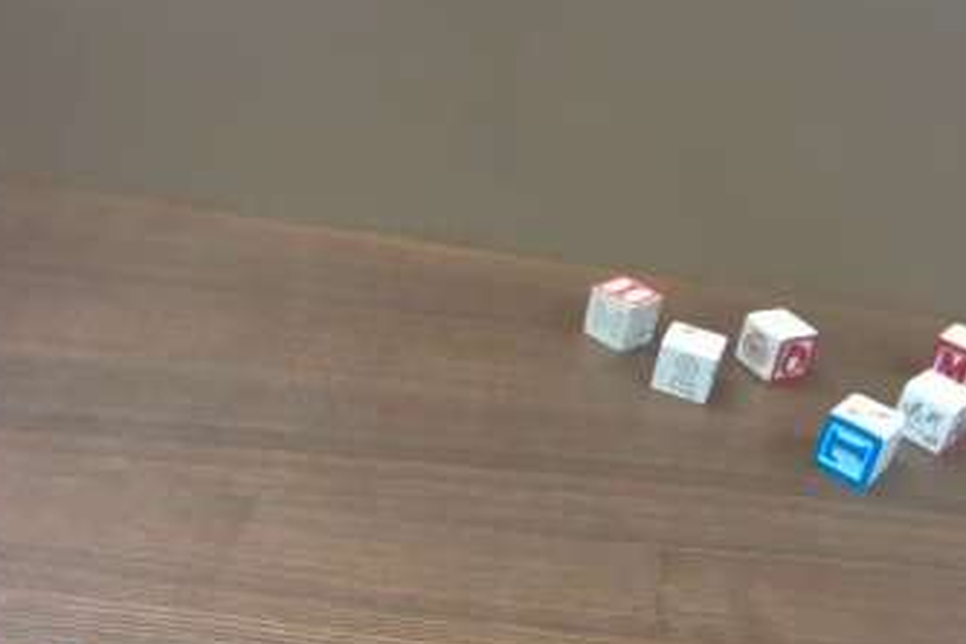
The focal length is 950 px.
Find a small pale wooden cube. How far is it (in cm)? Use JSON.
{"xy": [694, 343], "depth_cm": 49.4}
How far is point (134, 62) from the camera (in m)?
0.566
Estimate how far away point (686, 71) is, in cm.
57.2
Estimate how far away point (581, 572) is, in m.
0.370
